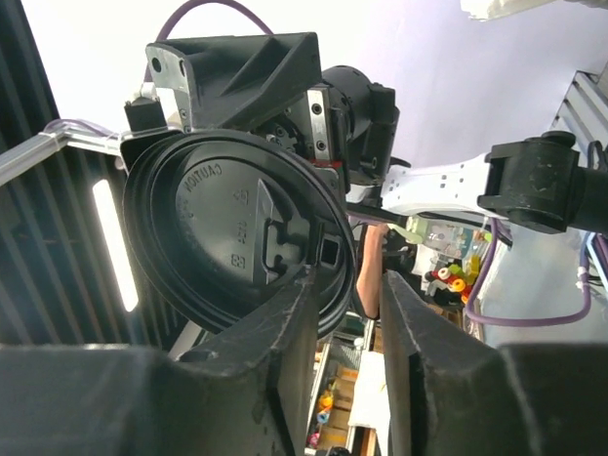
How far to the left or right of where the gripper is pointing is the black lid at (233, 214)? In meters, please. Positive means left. +0.046
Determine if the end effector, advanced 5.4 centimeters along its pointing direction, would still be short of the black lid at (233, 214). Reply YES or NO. NO
